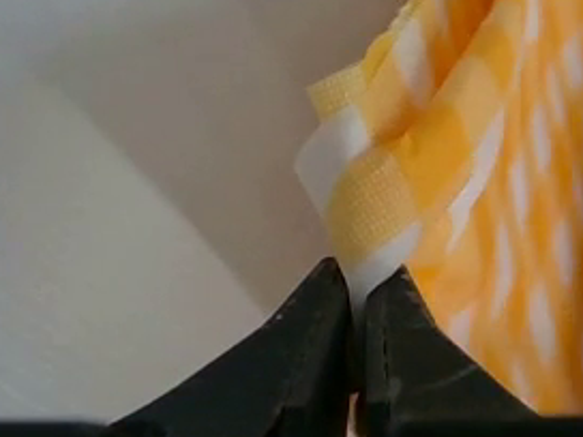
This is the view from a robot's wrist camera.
Is the surface at <43, 26> less than 50 centimetres out from the lens? Reply YES or NO.
YES
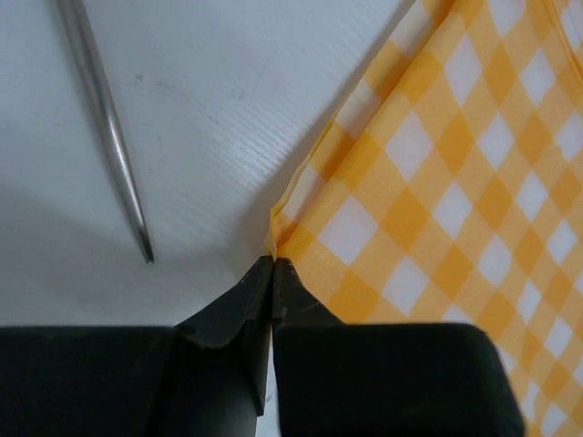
Is the surface at <532, 259> less than 40 centimetres out from the lens? Reply YES or NO.
YES
